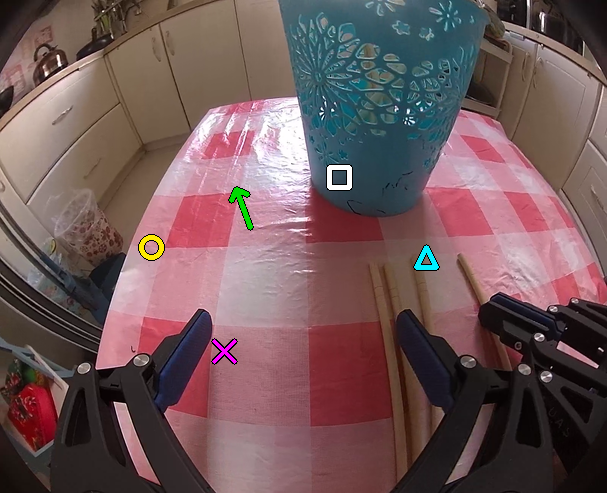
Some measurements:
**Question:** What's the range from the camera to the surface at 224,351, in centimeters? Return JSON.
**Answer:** {"result_cm": 11.5}

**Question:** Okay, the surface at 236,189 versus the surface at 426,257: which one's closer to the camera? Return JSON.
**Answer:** {"result": "surface at 426,257"}

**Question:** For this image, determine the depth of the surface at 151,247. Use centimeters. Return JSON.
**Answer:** {"result_cm": 15.8}

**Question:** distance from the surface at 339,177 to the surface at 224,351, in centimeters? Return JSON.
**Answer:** {"result_cm": 12.9}

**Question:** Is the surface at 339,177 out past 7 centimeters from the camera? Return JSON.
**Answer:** {"result": true}

